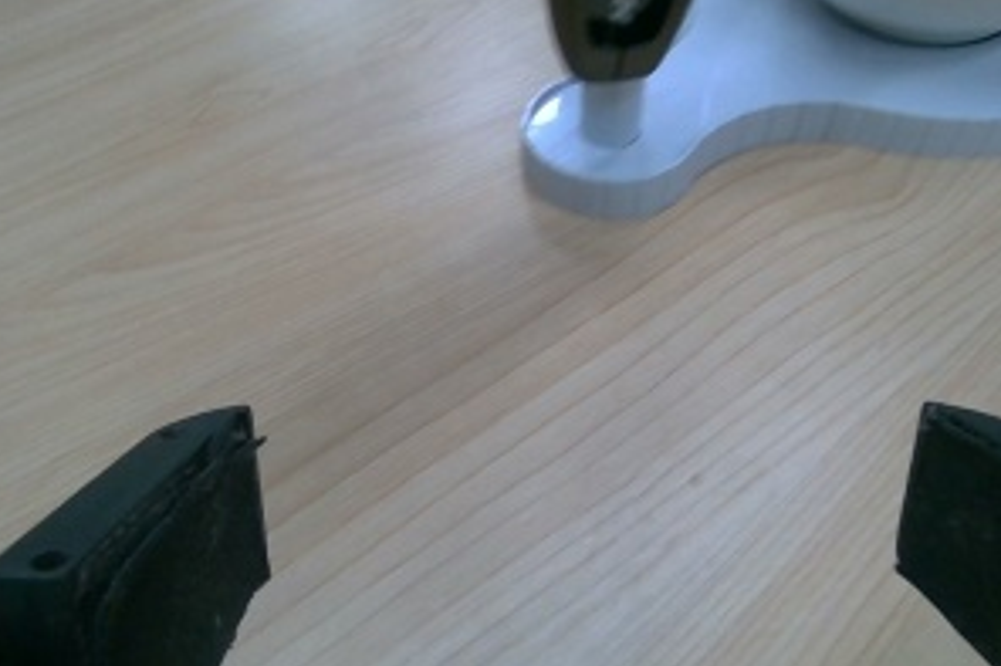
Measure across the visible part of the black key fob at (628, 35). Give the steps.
Physical size ~ 3.1 cm
Edges: (556, 35), (674, 35)
Size in pixels = 674 - 556 = 118 px
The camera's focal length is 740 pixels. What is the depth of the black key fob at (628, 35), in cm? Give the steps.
Depth = focal length * physical size / size in pixels = 740 * 3.1 / 118 = 19.4 cm
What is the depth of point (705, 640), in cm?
16.4
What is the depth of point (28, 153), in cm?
26.8
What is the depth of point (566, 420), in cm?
19.7
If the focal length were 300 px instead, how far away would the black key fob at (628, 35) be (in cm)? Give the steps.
Depth = focal length * physical size / size in pixels = 300 * 3.1 / 118 = 7.9 cm
